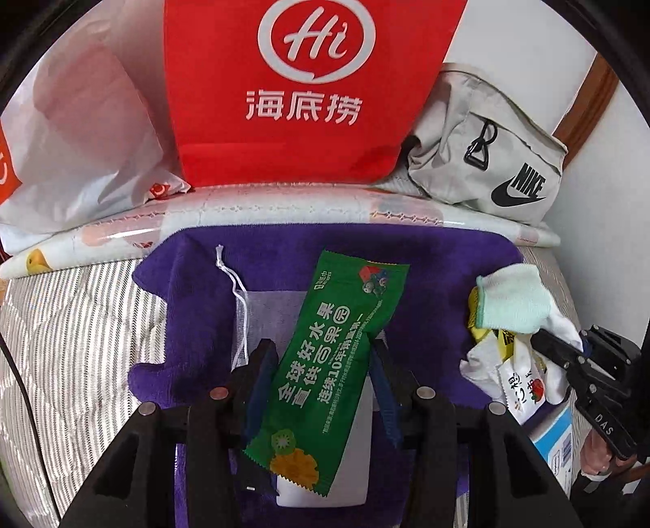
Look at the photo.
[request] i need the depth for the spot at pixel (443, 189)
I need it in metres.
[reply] 0.257 metres.
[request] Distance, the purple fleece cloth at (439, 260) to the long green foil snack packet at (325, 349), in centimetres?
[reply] 15.7 centimetres.
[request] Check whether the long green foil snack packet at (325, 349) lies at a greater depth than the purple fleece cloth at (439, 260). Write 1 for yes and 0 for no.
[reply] 0
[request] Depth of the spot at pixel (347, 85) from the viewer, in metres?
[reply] 0.153 metres.
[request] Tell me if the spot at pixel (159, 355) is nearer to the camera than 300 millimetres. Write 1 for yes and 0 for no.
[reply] 1
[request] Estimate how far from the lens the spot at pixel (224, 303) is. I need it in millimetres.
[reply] 155 millimetres.
